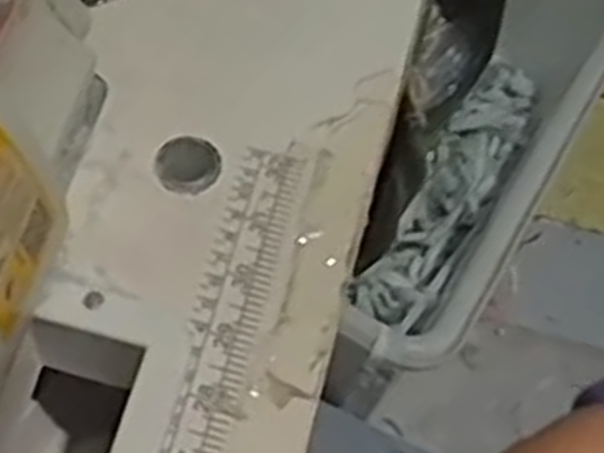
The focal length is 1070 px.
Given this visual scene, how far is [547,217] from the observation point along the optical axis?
1366 mm

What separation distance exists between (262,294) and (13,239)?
0.106m

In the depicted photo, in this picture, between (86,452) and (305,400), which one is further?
(86,452)

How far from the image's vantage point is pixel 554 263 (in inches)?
52.47

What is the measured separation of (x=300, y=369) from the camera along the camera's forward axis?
1.302 feet

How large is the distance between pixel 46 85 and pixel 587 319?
3.303ft

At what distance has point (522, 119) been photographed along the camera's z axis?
1.112m

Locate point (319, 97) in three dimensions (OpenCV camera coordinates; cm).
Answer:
(0.7, -5.5, 45.5)

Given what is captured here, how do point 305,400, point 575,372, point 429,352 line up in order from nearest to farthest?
point 305,400 → point 429,352 → point 575,372

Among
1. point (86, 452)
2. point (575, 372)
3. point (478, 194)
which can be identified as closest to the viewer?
point (86, 452)

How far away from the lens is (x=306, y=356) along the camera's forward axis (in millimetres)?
399

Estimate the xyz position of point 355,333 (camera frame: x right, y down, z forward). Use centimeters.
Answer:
(4.3, 8.6, 87.1)

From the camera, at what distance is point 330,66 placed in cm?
46.2

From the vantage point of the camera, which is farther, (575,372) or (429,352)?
(575,372)

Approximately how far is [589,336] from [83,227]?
989 mm

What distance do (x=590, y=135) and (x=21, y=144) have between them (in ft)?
3.919

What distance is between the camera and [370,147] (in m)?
0.444

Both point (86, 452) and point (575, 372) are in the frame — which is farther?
point (575, 372)

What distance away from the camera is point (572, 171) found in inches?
55.13

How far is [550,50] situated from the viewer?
3.785 feet

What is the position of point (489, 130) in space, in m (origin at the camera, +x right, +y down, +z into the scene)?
(0.188, -0.097, 1.087)

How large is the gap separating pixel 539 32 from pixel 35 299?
33.49 inches

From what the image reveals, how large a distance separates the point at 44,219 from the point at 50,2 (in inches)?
3.86
